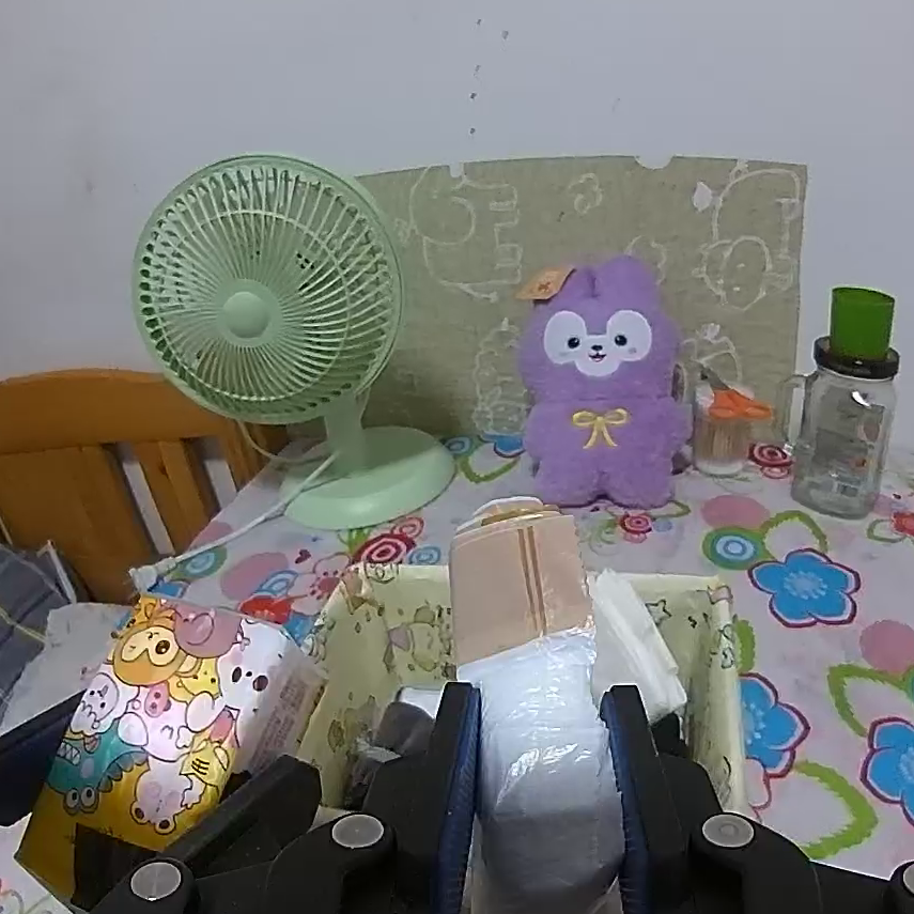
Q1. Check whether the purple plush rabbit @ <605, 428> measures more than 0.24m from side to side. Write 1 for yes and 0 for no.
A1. 0

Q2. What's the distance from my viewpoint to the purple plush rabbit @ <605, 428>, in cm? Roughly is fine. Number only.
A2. 53

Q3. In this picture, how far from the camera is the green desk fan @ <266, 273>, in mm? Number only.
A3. 401

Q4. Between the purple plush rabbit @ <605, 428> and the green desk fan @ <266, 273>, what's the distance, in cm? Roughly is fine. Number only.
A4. 29

